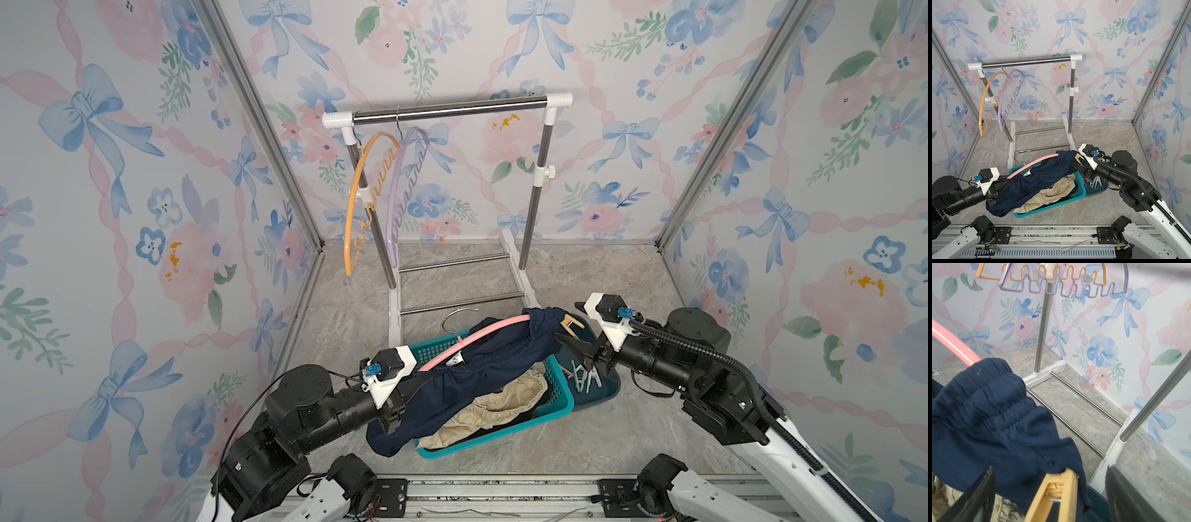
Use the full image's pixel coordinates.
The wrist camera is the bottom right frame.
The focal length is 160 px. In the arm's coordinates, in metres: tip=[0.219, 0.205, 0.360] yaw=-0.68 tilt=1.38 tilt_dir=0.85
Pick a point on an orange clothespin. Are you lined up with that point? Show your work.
Orange clothespin: pixel (1056, 495)
Going straight down, the gripper lands at: (1049, 487)
Offset right in the picture ~ 0.005 m
Offset up in the picture ~ -0.004 m
Picture right, in the arm's axes = (cos(yaw), sin(yaw)) = (cos(-0.68), sin(-0.68)) = (0.778, -0.629)
Picture up, in the arm's axes = (-sin(yaw), cos(yaw)) = (0.629, 0.778)
Move = offset right * picture right + offset up * picture up = 0.005 * (0.778, -0.629) + (-0.004) * (0.629, 0.778) = (0.001, -0.006) m
New position = tip + move = (0.219, 0.205) + (0.001, -0.006) = (0.220, 0.199) m
Length of the move = sqrt(0.001**2 + (-0.006)**2) = 0.006 m
Lined up (within 0.02 m)? 0.006 < 0.02, so yes
